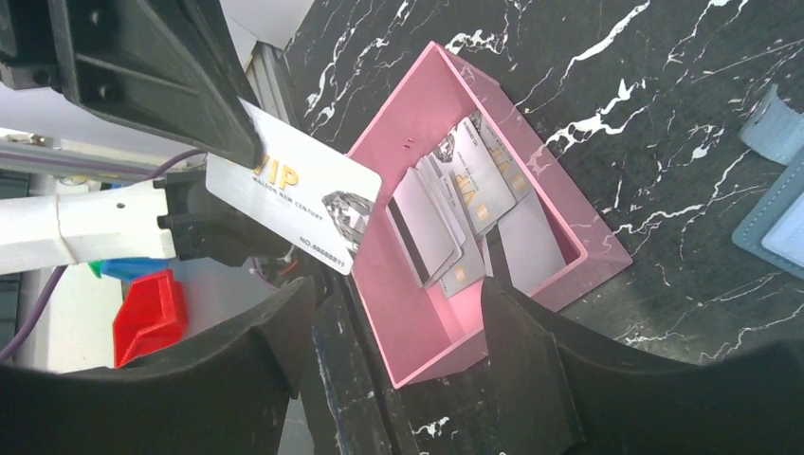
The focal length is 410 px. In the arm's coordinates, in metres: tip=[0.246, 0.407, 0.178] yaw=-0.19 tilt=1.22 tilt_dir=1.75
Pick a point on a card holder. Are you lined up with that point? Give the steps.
Card holder: pixel (756, 227)
Going straight down, the gripper lands at: (567, 291)
Gap right in the picture ≈ 0.098 m
Gap up in the picture ≈ 0.025 m
Picture right, in the arm's axes = (cos(yaw), sin(yaw)) = (cos(-0.19), sin(-0.19)) = (0.982, -0.189)
Picture up, in the arm's axes = (-sin(yaw), cos(yaw)) = (0.189, 0.982)
Move = gap right · picture right + gap up · picture up = 0.098 · (0.982, -0.189) + 0.025 · (0.189, 0.982) = (0.101, 0.006) m
Target = tip + move = (0.246, 0.407) + (0.101, 0.006) = (0.347, 0.413) m
Length of the move = √(0.101² + 0.006²) = 0.101 m
Lined up (within 0.02 m)? 0.101 ≥ 0.02, so no
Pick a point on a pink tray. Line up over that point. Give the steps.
Pink tray: pixel (569, 223)
Going straight down, the gripper lands at: (567, 291)
Gap right in the picture ≈ 0.034 m
Gap up in the picture ≈ 0.028 m
Picture right, in the arm's axes = (cos(yaw), sin(yaw)) = (cos(-0.19), sin(-0.19)) = (0.982, -0.189)
Picture up, in the arm's axes = (-sin(yaw), cos(yaw)) = (0.189, 0.982)
Move = gap right · picture right + gap up · picture up = 0.034 · (0.982, -0.189) + 0.028 · (0.189, 0.982) = (0.039, 0.021) m
Target = tip + move = (0.246, 0.407) + (0.039, 0.021) = (0.285, 0.428) m
Length of the move = √(0.039² + 0.021²) = 0.044 m
Lined up already (within 0.02 m)? 0.044 ≥ 0.02, so no
